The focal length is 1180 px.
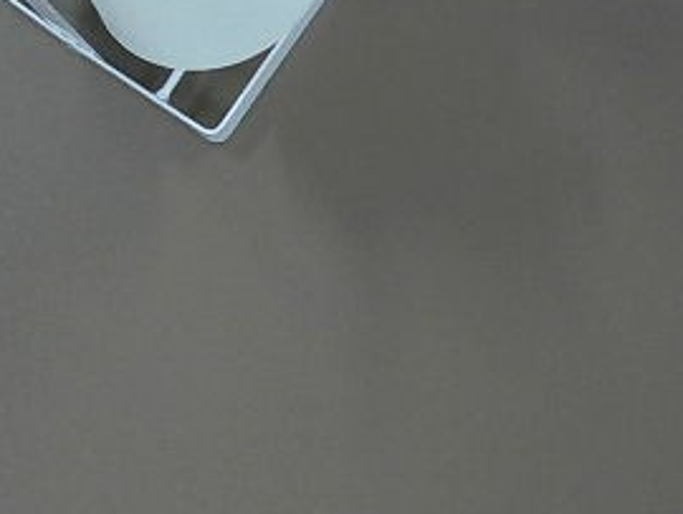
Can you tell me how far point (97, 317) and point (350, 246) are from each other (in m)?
0.096

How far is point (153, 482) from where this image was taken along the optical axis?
0.421 meters

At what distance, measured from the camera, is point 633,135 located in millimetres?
424

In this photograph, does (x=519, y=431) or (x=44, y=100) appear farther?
(x=44, y=100)

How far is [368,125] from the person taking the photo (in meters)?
0.433

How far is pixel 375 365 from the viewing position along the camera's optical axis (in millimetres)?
421

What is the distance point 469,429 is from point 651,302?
0.257ft

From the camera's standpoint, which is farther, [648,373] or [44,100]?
[44,100]

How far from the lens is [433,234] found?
0.425 meters

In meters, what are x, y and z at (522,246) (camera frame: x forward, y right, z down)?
(0.422, 0.065, -0.004)

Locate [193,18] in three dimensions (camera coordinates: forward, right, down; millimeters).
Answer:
(329, -42, -67)

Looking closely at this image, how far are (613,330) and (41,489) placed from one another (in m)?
0.212

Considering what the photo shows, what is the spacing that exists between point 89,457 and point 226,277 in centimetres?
8.1

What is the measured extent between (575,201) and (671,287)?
45mm

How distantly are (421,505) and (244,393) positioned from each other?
74 mm

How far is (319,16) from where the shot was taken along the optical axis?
0.439 meters

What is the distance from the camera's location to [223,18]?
33.2 cm

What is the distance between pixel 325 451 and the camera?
41.8cm

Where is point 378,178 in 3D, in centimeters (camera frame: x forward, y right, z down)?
(43.0, 1.3, -2.9)

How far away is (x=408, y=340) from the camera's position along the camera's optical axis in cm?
42.1
